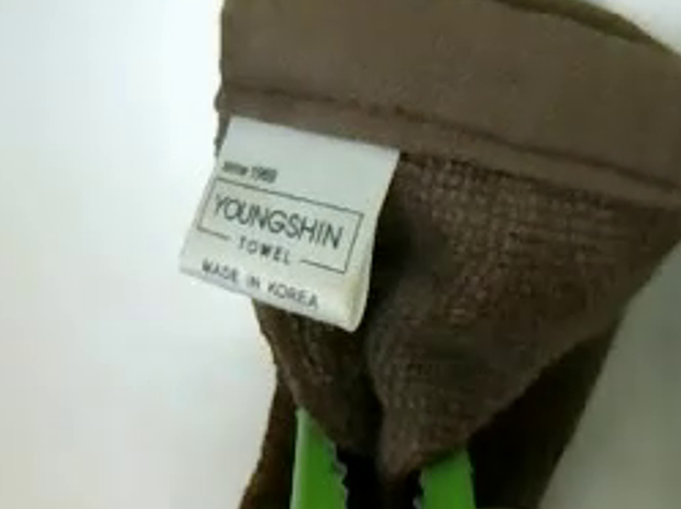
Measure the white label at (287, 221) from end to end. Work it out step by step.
Actual size ~ 2.1 cm
Endpoints: (268, 301), (309, 133)
Size in pixels = sqrt((309 - 268)**2 + (301 - 133)**2) = 173 px
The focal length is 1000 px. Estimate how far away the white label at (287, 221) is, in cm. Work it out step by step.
Depth = focal length * actual size / size in pixels = 1000 * 2.1 / 173 = 12.1 cm
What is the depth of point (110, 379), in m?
0.203
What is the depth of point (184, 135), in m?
0.188
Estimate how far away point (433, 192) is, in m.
0.114
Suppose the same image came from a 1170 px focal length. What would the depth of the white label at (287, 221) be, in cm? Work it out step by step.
Depth = focal length * actual size / size in pixels = 1170 * 2.1 / 173 = 14.2 cm
